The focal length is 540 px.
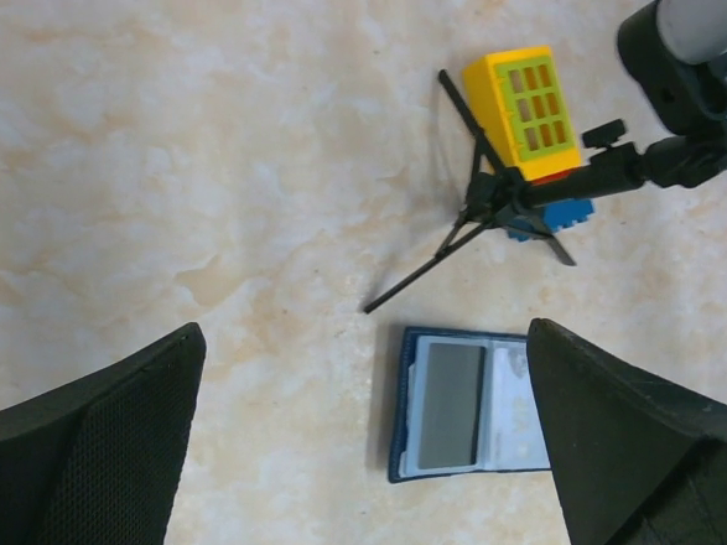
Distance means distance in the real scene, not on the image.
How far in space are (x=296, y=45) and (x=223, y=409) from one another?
9.56 inches

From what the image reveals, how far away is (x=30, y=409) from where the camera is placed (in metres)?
0.089

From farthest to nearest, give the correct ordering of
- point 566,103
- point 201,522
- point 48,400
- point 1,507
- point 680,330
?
point 680,330, point 566,103, point 201,522, point 48,400, point 1,507

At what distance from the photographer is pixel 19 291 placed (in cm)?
29.1

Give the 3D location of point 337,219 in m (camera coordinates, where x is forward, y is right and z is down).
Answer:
(0.365, -0.018, -0.036)

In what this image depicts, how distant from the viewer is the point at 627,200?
0.472m

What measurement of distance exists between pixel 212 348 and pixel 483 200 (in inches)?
7.60

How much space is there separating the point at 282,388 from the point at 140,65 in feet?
0.713

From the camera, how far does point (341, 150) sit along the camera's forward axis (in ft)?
1.208

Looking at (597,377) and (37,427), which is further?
(597,377)

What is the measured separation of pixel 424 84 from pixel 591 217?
18.6 cm

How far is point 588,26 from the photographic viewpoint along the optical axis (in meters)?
0.464

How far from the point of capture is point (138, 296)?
12.39 inches

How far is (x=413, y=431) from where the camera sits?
360 millimetres

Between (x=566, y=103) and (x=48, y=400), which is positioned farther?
(x=566, y=103)

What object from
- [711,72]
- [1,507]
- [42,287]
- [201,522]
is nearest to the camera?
[1,507]

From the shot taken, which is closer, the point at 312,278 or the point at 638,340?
the point at 312,278

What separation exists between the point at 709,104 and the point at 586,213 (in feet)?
0.655

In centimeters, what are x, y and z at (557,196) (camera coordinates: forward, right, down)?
(30.9, 11.3, -4.4)

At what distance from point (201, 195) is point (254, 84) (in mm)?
81

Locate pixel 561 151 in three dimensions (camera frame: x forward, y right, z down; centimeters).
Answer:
(40.4, 15.1, -9.2)

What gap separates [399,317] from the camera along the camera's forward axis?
1.247ft

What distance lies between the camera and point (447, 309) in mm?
395
